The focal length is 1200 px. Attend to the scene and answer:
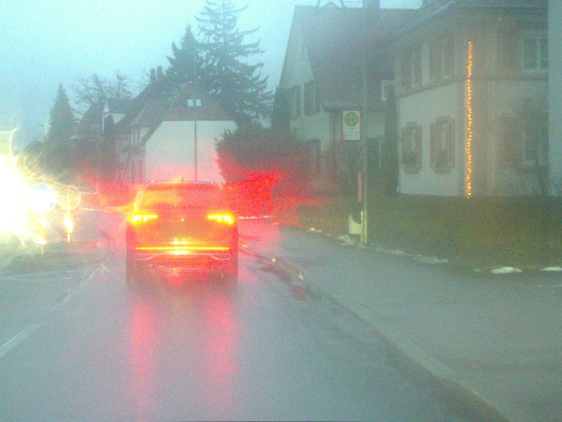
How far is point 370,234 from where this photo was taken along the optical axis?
2936 cm

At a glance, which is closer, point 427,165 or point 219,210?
point 219,210

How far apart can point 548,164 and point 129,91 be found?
16971 millimetres

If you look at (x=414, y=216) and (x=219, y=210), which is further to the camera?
(x=414, y=216)

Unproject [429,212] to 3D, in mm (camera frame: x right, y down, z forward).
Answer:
(2798, 26, 22804)

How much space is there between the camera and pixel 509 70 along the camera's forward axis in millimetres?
36184

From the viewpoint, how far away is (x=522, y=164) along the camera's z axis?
36.4 m

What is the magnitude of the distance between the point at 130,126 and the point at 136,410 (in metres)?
16.0

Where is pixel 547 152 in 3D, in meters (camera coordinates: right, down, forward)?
(7.61, -1.66, 34.56)

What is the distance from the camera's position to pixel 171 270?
18.3 metres

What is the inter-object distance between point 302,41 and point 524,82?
2608 centimetres

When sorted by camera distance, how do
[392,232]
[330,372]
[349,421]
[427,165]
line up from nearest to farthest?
[349,421] → [330,372] → [392,232] → [427,165]

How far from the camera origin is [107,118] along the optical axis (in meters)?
23.7

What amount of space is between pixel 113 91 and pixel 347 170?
107 ft

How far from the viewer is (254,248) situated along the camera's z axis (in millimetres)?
18432

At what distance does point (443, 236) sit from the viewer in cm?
2193

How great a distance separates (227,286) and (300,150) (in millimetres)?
34710

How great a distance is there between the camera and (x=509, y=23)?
36.0 m

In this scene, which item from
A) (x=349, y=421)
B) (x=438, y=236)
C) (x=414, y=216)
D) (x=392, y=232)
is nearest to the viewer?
(x=349, y=421)

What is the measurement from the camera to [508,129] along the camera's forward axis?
119 feet

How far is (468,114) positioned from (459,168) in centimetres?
189

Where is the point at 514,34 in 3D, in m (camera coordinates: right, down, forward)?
(7.04, -5.26, 36.35)

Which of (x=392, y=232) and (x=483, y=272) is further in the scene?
(x=392, y=232)
